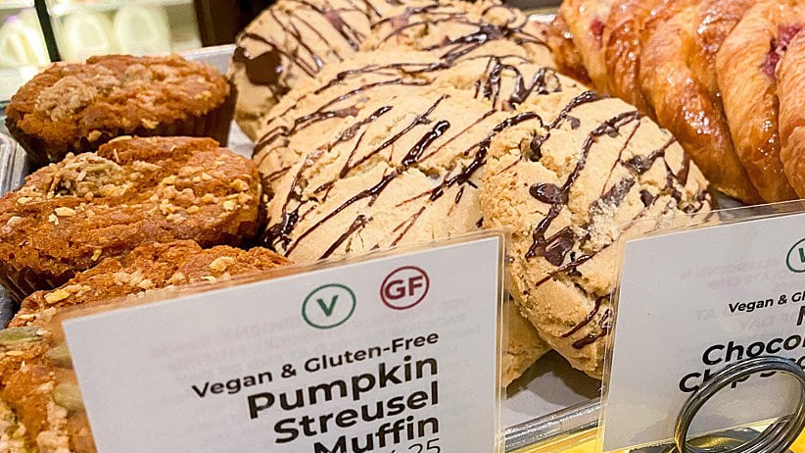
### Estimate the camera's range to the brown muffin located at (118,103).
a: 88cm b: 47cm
b

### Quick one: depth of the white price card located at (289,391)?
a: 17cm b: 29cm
b

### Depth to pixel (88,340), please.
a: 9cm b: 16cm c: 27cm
c

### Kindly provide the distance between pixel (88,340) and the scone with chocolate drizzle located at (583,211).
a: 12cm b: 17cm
b

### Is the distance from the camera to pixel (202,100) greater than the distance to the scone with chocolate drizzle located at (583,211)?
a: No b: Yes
b

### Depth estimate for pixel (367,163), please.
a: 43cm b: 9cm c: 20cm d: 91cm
a

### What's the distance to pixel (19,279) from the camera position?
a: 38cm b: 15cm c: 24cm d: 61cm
a

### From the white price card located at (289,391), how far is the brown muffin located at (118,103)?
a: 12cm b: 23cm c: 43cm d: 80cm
b

